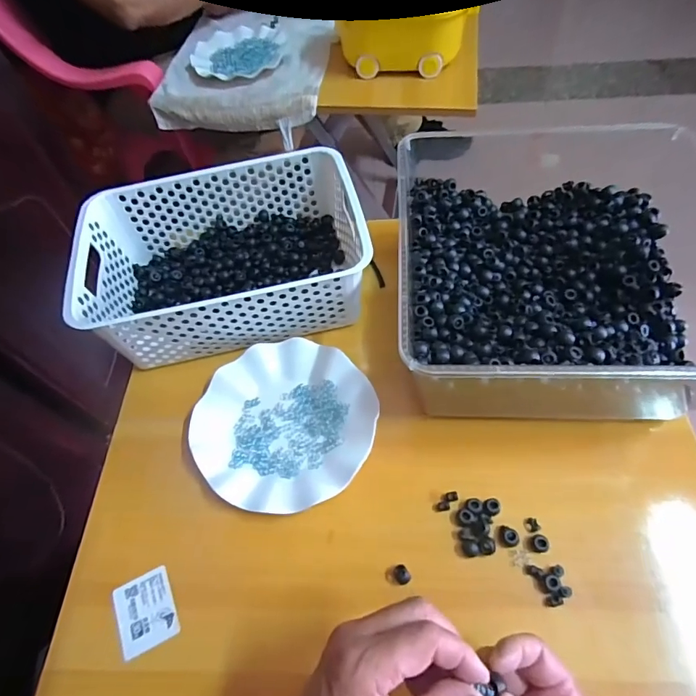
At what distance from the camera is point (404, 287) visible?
38.9cm

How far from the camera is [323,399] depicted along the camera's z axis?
0.485 m

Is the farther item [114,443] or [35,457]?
[35,457]

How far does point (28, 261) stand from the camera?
72.6cm

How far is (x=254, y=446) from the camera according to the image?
0.464 metres

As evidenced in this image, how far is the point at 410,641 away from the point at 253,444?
0.845ft

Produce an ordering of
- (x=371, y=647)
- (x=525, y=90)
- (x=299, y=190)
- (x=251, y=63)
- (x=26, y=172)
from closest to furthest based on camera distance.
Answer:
1. (x=371, y=647)
2. (x=299, y=190)
3. (x=26, y=172)
4. (x=251, y=63)
5. (x=525, y=90)

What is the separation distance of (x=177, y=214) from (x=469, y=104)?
0.519 meters

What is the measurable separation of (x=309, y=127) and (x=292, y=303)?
689mm

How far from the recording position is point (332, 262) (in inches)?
23.01

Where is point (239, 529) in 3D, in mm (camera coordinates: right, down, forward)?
(-104, 175, 436)

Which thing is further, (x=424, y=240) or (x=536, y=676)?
(x=424, y=240)

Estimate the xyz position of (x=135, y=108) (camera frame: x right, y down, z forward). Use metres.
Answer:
(-0.521, -0.588, 1.111)

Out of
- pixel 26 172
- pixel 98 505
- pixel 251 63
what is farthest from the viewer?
pixel 251 63

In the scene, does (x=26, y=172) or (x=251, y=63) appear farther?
(x=251, y=63)

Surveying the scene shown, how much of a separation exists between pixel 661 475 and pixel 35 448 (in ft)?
3.100

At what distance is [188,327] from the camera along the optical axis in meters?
0.470

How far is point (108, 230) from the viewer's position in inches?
21.69

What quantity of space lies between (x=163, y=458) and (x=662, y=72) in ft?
6.595

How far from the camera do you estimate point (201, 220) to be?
0.589 meters

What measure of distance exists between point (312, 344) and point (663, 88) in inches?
72.63

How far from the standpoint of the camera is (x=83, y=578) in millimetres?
416

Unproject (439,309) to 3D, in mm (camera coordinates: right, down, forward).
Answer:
(91, -38, 449)
